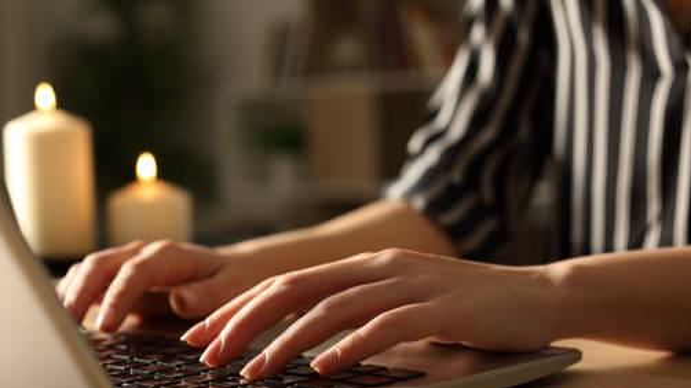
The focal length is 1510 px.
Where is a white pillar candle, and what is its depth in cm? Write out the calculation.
Position in the image: (51, 178)
Edge pixels: (37, 85), (64, 257)
Size in pixels = sqrt((64 - 37)^2 + (257 - 85)^2) = 174 px
Real size ≈ 14.2 cm
Depth = focal length * real size / size in pixels = 1510 * 14.2 / 174 = 123.2 cm
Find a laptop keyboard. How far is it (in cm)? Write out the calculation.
Position in the image: (223, 381)
Edge pixels: (99, 362), (421, 376)
Size in pixels = sqrt((421 - 99)^2 + (376 - 362)^2) = 322 px
Real size ≈ 14.2 cm
Depth = focal length * real size / size in pixels = 1510 * 14.2 / 322 = 66.6 cm
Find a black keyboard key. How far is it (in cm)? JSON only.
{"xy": [332, 385], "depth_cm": 65.0}
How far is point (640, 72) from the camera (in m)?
1.168
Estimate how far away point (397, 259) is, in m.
0.734
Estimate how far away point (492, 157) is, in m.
1.245
